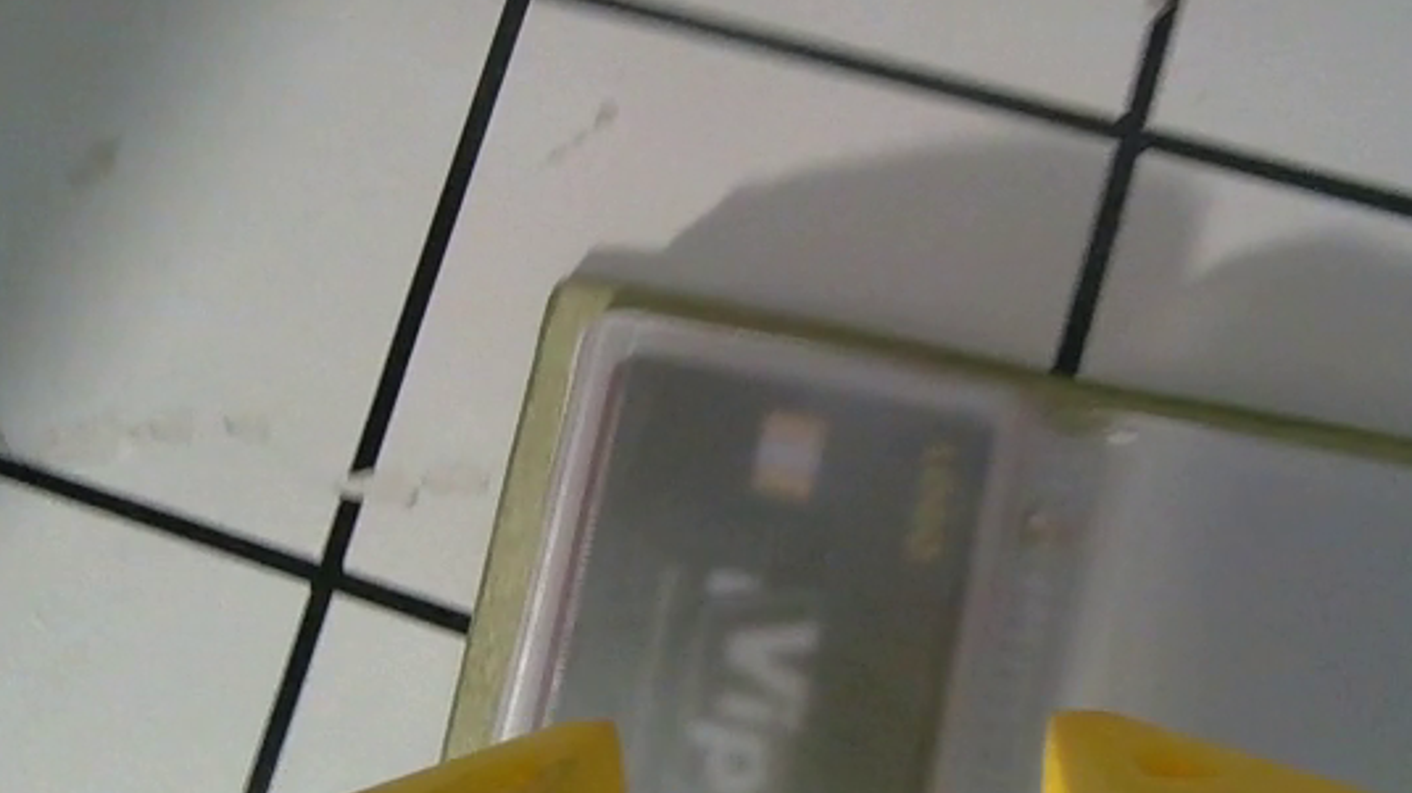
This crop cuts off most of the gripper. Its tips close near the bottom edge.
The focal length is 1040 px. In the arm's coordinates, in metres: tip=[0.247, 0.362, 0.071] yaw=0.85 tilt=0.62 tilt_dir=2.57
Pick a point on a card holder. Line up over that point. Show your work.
Card holder: pixel (525, 541)
Where the gripper would land: (868, 691)
Offset right in the picture ≈ -0.052 m
Offset up in the picture ≈ 0.022 m
Picture right, in the arm's axes = (cos(yaw), sin(yaw)) = (cos(0.85), sin(0.85)) = (0.660, 0.751)
Picture up, in the arm's axes = (-sin(yaw), cos(yaw)) = (-0.751, 0.660)
Move = offset right × picture right + offset up × picture up = -0.052 × (0.660, 0.751) + 0.022 × (-0.751, 0.660) = (-0.051, -0.025) m
Goal = tip + move = (0.247, 0.362) + (-0.051, -0.025) = (0.196, 0.337) m
Length of the move = √((-0.051)² + (-0.025)²) = 0.057 m
Already lined up (within 0.02 m)? 0.057 ≥ 0.02, so no
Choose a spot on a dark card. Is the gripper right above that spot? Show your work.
Dark card: pixel (760, 646)
Where the gripper would land: (868, 691)
Offset right in the picture ≈ -0.015 m
Offset up in the picture ≈ 0.007 m
Picture right, in the arm's axes = (cos(yaw), sin(yaw)) = (cos(0.85), sin(0.85)) = (0.660, 0.751)
Picture up, in the arm's axes = (-sin(yaw), cos(yaw)) = (-0.751, 0.660)
Move = offset right × picture right + offset up × picture up = -0.015 × (0.660, 0.751) + 0.007 × (-0.751, 0.660) = (-0.015, -0.007) m
Goal = tip + move = (0.247, 0.362) + (-0.015, -0.007) = (0.232, 0.355) m
Length of the move = √((-0.015)² + (-0.007)²) = 0.017 m
Lined up (within 0.02 m)? 0.017 < 0.02, so yes
